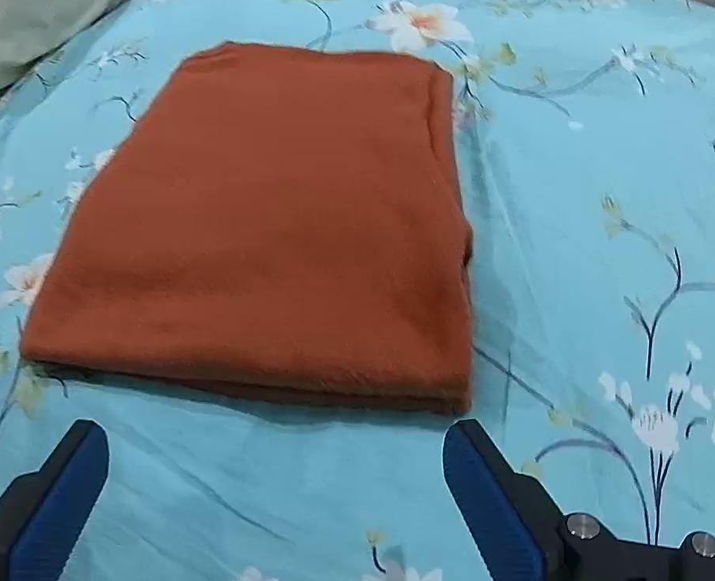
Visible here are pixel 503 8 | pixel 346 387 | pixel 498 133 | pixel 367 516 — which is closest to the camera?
pixel 367 516

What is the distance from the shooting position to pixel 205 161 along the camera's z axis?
0.272m

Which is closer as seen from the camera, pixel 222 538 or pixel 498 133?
pixel 222 538

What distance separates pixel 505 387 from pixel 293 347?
9.1 cm

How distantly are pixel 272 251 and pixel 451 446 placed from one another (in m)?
0.143

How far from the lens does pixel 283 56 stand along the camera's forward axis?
1.201ft

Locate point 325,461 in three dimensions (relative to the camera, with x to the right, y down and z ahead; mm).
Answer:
(-11, 69, 187)

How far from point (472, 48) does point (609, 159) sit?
7.26 inches

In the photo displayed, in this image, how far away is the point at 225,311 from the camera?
213mm

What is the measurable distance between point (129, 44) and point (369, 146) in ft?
1.411

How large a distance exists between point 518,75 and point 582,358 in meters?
0.278

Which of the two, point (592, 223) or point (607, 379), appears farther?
point (592, 223)

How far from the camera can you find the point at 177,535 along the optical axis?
0.171 m

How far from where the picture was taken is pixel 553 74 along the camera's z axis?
36.4cm

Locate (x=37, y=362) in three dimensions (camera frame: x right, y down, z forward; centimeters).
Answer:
(-18.1, 4.2, 22.9)

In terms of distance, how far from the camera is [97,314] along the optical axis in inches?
8.90

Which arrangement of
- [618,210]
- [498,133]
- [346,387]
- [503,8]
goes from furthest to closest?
1. [503,8]
2. [498,133]
3. [618,210]
4. [346,387]

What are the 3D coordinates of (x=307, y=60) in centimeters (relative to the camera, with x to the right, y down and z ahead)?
(-3.5, -18.7, 36.0)

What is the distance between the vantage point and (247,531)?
17.1cm

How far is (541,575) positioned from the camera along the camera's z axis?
6.6cm

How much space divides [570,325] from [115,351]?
216mm

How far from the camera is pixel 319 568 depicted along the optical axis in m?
0.156

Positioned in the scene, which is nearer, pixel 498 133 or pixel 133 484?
pixel 133 484
